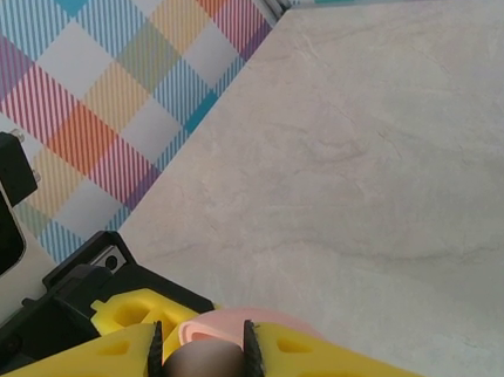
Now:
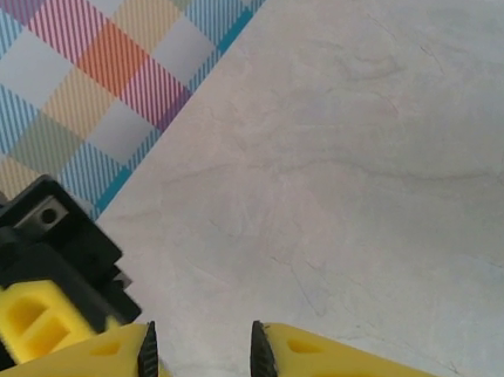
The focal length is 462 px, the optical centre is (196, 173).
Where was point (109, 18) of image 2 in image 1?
[80, 99]
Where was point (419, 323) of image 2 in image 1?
out of view
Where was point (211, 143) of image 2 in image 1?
[182, 222]
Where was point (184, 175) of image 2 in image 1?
[155, 254]
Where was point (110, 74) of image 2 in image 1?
[80, 153]
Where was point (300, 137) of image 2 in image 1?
[271, 217]
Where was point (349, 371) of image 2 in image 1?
on the gripper
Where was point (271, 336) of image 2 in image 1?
on the gripper
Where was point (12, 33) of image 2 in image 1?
out of view
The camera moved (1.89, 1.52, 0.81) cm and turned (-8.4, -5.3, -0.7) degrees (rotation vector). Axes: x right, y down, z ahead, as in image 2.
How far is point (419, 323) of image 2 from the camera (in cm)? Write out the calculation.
In image 1: out of view, so can't triangulate
Depth ≈ 34.1 cm
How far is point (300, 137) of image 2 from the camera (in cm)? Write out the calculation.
In image 1: (271, 217)
Lens distortion: small
Corrected for the turn = (271, 217) rotated by (8.4, 5.3, 0.7) degrees = (315, 150)
Shift in x = 315 - 300 = 15 px
Pixels from centre = 315 - 196 = 119 px
Depth = (focal length * move right - pixels from centre * move ahead) / shift = (462 * 1.89 - 119 * 0.81) / 15 = (873.18 - 96.39) / 15 = 776.79 / 15 = 51.8 cm
